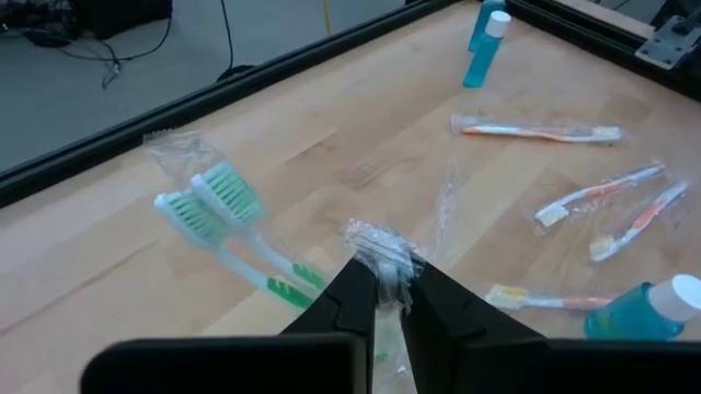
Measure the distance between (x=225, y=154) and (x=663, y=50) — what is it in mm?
626

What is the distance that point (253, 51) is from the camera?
2.06 m

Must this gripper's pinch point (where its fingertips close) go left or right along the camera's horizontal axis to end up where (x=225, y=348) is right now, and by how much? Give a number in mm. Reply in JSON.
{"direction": "left", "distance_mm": 23}

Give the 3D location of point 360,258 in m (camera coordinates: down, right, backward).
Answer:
(0.016, 0.002, -0.096)

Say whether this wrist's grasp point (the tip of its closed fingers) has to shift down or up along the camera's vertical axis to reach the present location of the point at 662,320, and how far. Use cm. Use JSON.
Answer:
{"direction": "down", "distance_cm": 5.6}

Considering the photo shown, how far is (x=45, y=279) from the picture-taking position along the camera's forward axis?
0.915 feet

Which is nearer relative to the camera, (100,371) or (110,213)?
(100,371)

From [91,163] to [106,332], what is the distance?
7.03 inches

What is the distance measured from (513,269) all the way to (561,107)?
0.27 m

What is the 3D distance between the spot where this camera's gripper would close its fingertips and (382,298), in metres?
0.02

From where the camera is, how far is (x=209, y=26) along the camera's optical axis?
7.221 feet

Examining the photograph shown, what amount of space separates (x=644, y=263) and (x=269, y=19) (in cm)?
247.3

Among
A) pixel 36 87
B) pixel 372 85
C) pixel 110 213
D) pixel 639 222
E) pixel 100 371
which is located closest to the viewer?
pixel 100 371

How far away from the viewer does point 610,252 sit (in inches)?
12.82

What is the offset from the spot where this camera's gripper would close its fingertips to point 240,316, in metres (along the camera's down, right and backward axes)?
(0.070, -0.097, -0.162)

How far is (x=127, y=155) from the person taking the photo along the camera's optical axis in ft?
1.19

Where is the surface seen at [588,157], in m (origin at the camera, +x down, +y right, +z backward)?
(-0.050, 0.270, -0.403)

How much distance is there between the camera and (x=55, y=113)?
5.486ft

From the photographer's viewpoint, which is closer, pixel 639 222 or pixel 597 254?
pixel 597 254

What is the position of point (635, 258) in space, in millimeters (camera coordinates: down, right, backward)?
(54, 261, -325)

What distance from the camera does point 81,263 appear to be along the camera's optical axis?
28.9cm

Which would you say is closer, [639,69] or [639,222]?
[639,222]

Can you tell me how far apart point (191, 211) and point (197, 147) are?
251 mm

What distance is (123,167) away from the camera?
352 millimetres

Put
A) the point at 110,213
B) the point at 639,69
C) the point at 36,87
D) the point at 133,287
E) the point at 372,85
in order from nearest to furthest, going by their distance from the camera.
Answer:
the point at 133,287 < the point at 110,213 < the point at 372,85 < the point at 639,69 < the point at 36,87

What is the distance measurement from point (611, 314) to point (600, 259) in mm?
81

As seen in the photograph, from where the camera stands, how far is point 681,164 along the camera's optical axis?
0.41 m
